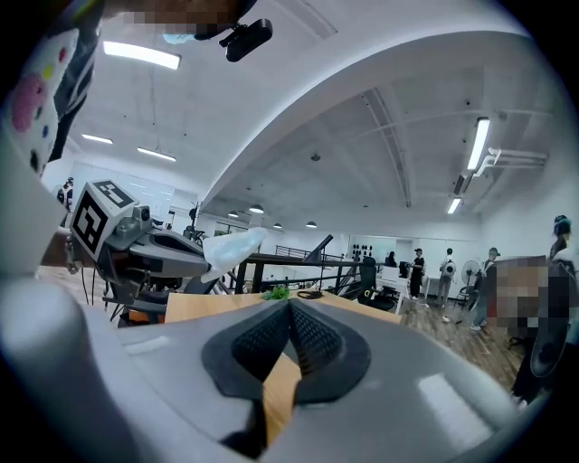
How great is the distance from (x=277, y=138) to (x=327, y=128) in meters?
1.840

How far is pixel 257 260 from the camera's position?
108.9cm

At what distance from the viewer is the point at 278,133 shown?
3.915ft

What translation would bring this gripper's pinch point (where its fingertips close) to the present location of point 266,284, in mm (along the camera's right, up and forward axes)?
(-188, -417, 1079)

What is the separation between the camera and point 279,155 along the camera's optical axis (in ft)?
11.312

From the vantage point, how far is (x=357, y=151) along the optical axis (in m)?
2.801

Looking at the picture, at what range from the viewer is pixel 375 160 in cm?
290.8

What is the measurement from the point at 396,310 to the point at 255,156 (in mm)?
3528

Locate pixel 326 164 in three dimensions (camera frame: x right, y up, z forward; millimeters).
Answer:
(1070, 1923, 3563)

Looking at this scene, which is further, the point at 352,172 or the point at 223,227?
the point at 223,227

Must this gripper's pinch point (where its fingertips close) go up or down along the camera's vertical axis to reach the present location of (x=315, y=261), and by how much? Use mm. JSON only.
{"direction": "down", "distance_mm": 182}

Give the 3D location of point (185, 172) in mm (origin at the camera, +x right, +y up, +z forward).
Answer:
(-3595, 2099, 3909)

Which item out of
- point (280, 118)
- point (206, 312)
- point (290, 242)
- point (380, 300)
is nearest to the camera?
point (206, 312)

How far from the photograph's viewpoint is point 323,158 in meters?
3.359

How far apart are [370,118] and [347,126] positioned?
18.47 inches

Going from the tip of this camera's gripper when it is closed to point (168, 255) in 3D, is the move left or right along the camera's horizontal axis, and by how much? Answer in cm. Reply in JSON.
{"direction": "left", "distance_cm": 14.0}

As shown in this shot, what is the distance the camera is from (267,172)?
14.210ft

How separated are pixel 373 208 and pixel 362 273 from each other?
4.397 metres

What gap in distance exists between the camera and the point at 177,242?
180mm

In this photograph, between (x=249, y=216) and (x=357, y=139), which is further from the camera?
(x=249, y=216)

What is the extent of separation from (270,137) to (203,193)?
494.0 centimetres

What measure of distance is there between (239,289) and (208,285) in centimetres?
25.8

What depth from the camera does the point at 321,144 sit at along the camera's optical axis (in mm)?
2849

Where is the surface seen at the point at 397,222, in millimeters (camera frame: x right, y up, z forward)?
(4489, 423, 4758)

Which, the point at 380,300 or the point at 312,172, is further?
the point at 312,172

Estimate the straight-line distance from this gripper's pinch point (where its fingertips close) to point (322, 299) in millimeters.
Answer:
1076

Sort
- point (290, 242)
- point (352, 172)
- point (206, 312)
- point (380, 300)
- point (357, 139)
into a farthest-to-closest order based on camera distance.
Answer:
1. point (290, 242)
2. point (352, 172)
3. point (357, 139)
4. point (380, 300)
5. point (206, 312)
